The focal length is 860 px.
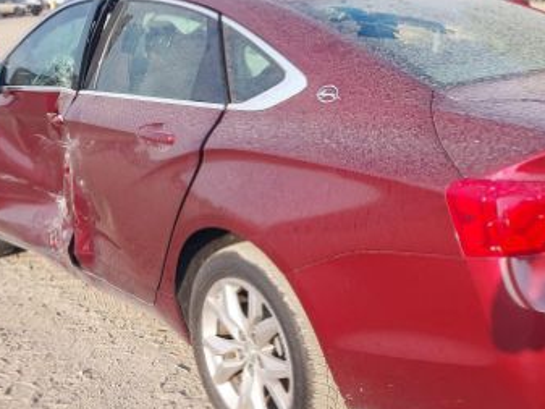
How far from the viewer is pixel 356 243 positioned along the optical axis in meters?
2.40

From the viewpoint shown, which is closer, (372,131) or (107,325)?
(372,131)

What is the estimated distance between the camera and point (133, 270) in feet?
11.5

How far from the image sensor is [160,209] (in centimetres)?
319

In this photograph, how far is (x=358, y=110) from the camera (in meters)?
2.55

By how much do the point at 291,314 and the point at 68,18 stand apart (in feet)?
7.40

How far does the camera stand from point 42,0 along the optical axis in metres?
62.5

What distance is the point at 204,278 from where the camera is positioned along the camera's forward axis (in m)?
3.02

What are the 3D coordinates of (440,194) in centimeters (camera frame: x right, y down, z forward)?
(44, -3, 219)

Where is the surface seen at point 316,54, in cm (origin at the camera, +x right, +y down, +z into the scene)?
(14, -49, 279)

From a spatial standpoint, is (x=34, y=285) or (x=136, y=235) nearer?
(x=136, y=235)

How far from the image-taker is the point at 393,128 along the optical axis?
242cm

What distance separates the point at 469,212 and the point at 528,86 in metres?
0.70

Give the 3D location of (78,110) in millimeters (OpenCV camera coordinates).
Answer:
(-820, -399, 3769)

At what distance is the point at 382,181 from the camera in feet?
7.67

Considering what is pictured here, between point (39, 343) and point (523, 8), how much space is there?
269cm

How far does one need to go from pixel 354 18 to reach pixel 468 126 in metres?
0.90

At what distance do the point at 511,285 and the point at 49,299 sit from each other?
10.3 feet

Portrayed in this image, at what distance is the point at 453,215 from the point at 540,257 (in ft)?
0.80

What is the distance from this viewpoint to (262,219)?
8.80 feet

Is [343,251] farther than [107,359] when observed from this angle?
No

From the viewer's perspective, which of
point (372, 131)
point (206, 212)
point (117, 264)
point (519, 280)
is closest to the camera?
point (519, 280)

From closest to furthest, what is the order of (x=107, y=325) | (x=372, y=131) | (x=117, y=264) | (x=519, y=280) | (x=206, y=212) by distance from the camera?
1. (x=519, y=280)
2. (x=372, y=131)
3. (x=206, y=212)
4. (x=117, y=264)
5. (x=107, y=325)
